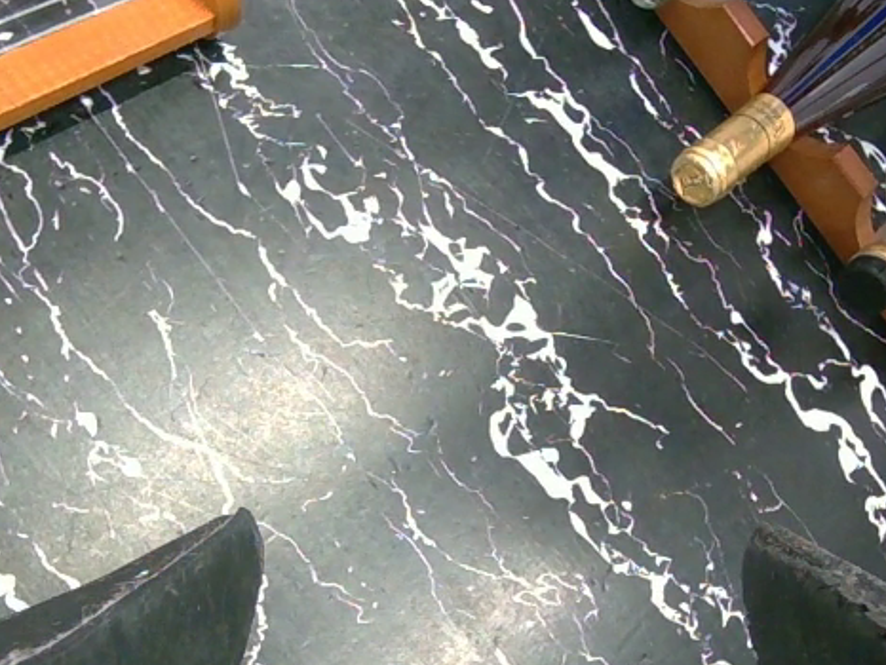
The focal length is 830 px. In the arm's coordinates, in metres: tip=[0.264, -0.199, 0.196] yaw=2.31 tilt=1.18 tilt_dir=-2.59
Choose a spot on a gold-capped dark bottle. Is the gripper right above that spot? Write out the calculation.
Gold-capped dark bottle: at (873, 46)
Going straight down, the gripper lands at: (303, 596)
Error right in the picture ≈ 0.249 m
Error up in the picture ≈ 0.271 m
Picture right, in the arm's axes = (cos(yaw), sin(yaw)) = (cos(2.31), sin(2.31)) = (-0.674, 0.739)
Picture up, in the arm's axes = (-sin(yaw), cos(yaw)) = (-0.739, -0.674)
Move = error right × picture right + error up × picture up = 0.249 × (-0.674, 0.739) + 0.271 × (-0.739, -0.674) = (-0.368, 0.001) m
Target = tip + move = (0.264, -0.199) + (-0.368, 0.001) = (-0.104, -0.198) m
Distance to move = √((-0.368)² + 0.001²) = 0.368 m
Lined up (within 0.02 m)? 0.368 ≥ 0.02, so no
